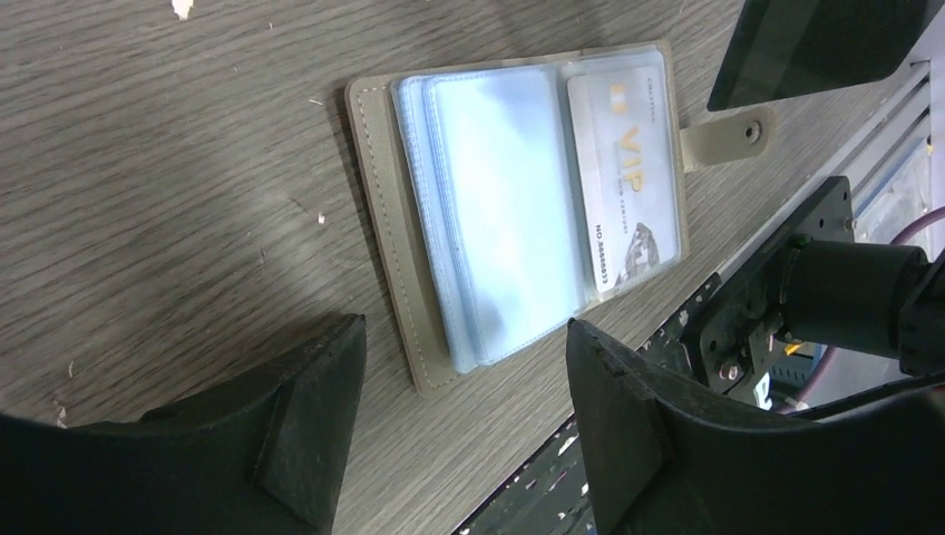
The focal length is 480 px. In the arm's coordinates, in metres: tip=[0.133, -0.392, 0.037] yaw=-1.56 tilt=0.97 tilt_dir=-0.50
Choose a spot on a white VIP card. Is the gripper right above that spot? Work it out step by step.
White VIP card: at (619, 97)
Where the gripper would land: (447, 323)
Gap right in the image ~ 0.079 m
Gap up in the image ~ 0.085 m
Image right, in the arm's axes = (cos(yaw), sin(yaw)) = (cos(-1.56), sin(-1.56)) = (0.011, -1.000)
Image up, in the arm's axes = (-sin(yaw), cos(yaw)) = (1.000, 0.011)
Move = gap right * image right + gap up * image up = 0.079 * (0.011, -1.000) + 0.085 * (1.000, 0.011) = (0.086, -0.078) m
New position = tip + move = (0.133, -0.392) + (0.086, -0.078) = (0.219, -0.470) m
Length of the move = sqrt(0.086**2 + (-0.078)**2) = 0.116 m
Lined up (within 0.02 m)? 0.116 >= 0.02, so no
